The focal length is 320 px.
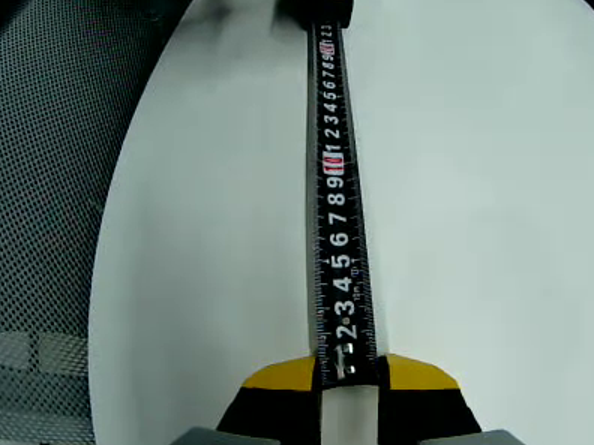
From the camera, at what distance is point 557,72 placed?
167mm

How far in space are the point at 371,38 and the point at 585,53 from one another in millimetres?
219

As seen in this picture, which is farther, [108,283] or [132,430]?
[108,283]

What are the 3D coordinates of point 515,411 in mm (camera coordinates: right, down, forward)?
(97, 94, 104)

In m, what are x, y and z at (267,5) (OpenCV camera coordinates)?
(-0.034, -0.192, 0.237)

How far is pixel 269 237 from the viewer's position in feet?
0.508

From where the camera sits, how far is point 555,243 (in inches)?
5.03

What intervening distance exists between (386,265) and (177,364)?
0.371ft

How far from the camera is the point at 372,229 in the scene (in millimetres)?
148

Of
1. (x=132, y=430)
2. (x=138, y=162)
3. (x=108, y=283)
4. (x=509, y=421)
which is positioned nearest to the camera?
(x=509, y=421)

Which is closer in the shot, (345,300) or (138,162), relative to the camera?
(345,300)

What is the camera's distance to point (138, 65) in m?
0.241

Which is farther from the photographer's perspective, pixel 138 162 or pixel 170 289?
pixel 138 162

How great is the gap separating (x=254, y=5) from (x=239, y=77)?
105 mm

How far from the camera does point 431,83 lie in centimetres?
17.7

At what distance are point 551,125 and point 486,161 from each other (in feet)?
0.222

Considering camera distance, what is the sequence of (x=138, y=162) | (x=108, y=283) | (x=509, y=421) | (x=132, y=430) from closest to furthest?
(x=509, y=421) < (x=132, y=430) < (x=108, y=283) < (x=138, y=162)

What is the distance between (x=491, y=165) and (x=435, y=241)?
5.8 centimetres

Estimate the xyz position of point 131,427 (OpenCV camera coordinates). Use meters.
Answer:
(-0.095, 0.111, 0.129)

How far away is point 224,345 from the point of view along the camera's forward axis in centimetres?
13.9

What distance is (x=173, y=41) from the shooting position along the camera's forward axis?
9.38 inches

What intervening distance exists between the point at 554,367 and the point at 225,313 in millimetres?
164

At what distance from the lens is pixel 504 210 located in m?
0.140
